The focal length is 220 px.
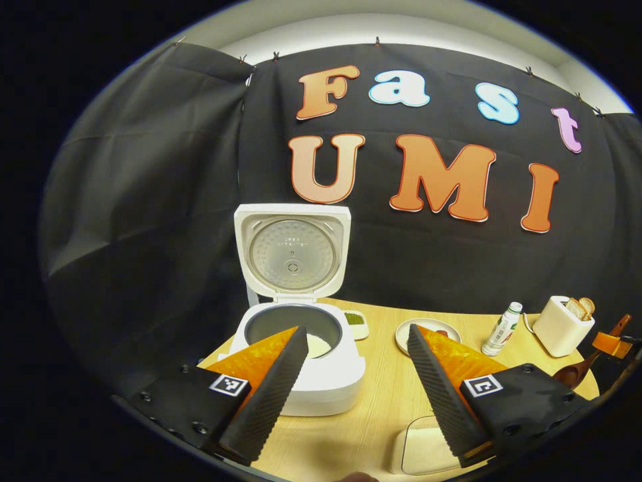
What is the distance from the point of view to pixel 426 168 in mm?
594

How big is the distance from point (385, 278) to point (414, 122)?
2.137ft

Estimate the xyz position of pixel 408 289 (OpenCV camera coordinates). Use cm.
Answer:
(31.8, 20.6, 72.2)

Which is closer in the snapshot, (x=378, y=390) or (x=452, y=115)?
(x=378, y=390)

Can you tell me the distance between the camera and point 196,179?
2.354 feet

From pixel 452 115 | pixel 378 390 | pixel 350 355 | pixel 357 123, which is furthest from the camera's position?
pixel 357 123

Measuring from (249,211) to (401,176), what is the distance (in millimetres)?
503

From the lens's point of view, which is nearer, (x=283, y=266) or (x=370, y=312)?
(x=283, y=266)

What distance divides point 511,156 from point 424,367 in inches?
30.30

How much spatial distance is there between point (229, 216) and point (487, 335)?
3.783ft

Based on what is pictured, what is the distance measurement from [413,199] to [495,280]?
1.454 feet

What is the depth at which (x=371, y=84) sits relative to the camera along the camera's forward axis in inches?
23.69

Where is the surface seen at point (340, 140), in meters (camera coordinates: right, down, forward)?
(0.058, -0.425, 0.714)

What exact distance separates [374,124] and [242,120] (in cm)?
64.9

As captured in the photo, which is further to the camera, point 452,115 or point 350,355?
point 452,115

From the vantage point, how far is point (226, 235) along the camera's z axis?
92.4 cm

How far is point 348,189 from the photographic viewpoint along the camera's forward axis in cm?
75.0

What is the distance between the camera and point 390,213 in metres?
0.697

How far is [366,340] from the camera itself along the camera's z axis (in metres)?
0.542

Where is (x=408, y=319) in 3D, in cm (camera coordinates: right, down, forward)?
(28.7, 30.4, 63.0)

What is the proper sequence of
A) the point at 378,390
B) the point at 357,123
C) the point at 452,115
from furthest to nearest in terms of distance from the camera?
the point at 357,123, the point at 452,115, the point at 378,390

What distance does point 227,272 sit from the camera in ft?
3.081

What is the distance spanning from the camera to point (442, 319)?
0.600m
